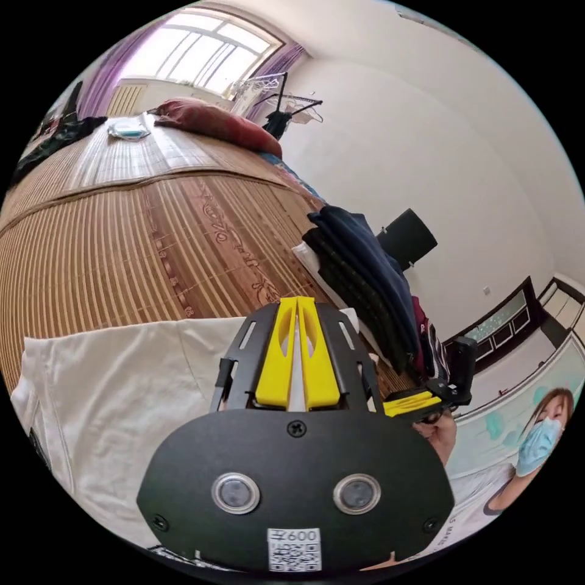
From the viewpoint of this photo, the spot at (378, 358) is 37.2 centimetres away.
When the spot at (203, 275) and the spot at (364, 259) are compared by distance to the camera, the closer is the spot at (203, 275).
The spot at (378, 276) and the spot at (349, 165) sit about 299.6 centimetres from each other.
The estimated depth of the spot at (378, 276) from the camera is 31.4 centimetres.
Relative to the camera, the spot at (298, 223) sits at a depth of 47.2 centimetres.
